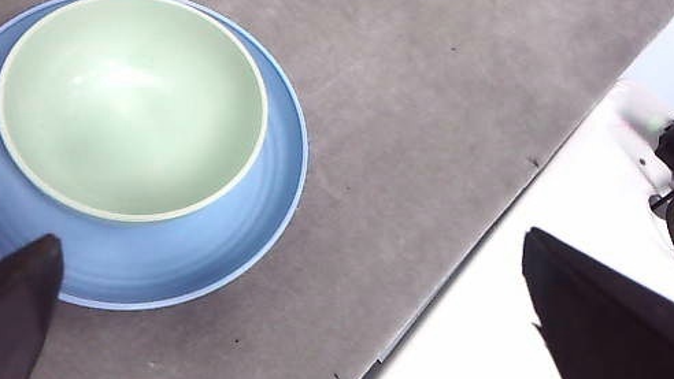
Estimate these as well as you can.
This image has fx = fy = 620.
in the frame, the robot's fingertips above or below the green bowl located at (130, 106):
Below.
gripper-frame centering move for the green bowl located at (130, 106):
Left by 10.2 centimetres; down by 6.6 centimetres.
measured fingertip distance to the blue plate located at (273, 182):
25.3 centimetres.
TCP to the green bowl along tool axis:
25.1 centimetres.
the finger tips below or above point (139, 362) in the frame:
Above.
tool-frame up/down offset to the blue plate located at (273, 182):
Down by 10.7 centimetres.
